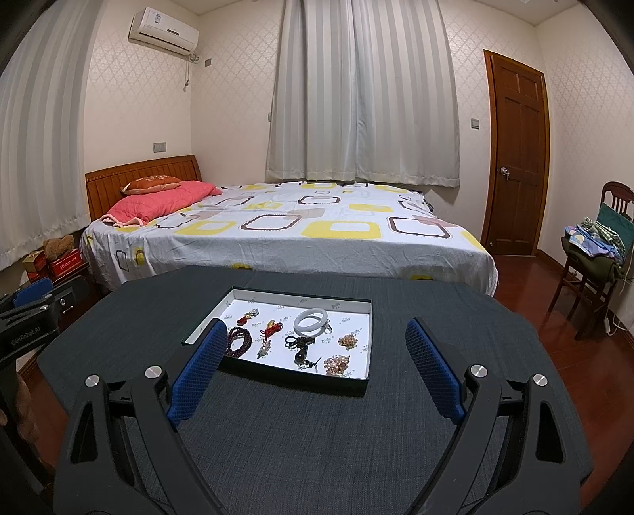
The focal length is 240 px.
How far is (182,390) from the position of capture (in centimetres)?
6.7

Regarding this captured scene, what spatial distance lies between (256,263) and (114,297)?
19.60 inches

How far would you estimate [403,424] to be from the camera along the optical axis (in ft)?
0.86

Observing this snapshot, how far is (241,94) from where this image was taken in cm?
187.1

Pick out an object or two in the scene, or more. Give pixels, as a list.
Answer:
- white bangle (311, 320)

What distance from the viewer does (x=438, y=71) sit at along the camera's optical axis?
4.666 feet

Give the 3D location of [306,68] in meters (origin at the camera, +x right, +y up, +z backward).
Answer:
(-0.091, 1.586, -1.631)

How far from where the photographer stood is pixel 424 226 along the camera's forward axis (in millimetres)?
852

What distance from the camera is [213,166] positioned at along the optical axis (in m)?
2.20

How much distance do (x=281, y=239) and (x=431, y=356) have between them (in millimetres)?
704

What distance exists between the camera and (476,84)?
1.42 meters

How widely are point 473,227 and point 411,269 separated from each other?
1.76 metres

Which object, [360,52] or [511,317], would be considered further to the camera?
[360,52]

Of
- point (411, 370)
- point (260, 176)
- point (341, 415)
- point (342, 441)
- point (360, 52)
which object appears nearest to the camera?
point (342, 441)

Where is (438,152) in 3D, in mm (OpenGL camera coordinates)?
(1003, 851, -1719)

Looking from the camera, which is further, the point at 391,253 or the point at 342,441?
the point at 391,253

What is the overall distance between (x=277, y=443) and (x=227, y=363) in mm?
163

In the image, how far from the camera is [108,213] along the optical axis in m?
1.09
